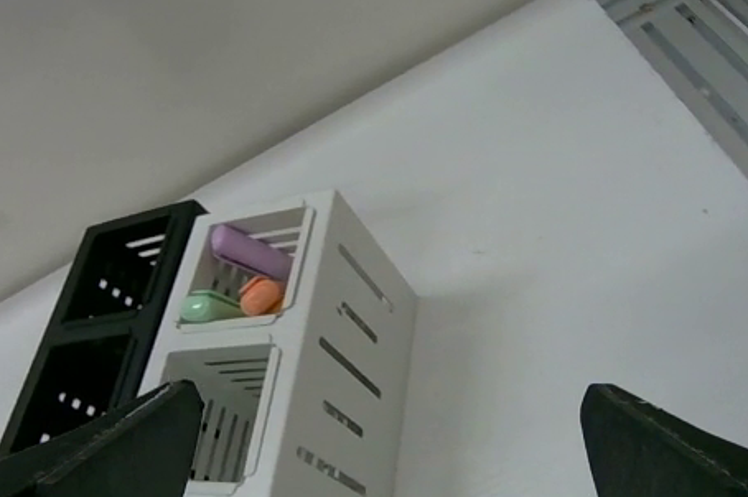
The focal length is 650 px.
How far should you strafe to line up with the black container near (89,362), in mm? left: 202
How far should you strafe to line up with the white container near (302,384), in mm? left: 43
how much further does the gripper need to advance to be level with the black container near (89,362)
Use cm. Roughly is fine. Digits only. 18
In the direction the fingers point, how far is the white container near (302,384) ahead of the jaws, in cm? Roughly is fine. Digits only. 10
